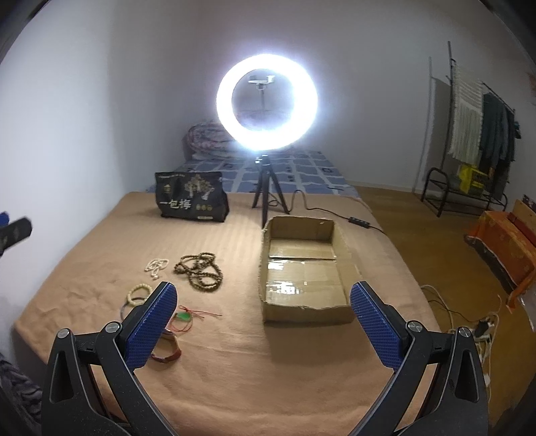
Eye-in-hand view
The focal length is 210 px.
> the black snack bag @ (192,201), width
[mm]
146
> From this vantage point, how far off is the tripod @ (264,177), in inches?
22.4
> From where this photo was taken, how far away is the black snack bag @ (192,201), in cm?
59.1
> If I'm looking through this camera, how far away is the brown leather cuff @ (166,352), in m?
0.256
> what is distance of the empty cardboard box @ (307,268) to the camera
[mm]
428
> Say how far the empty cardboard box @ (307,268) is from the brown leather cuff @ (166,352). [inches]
12.7
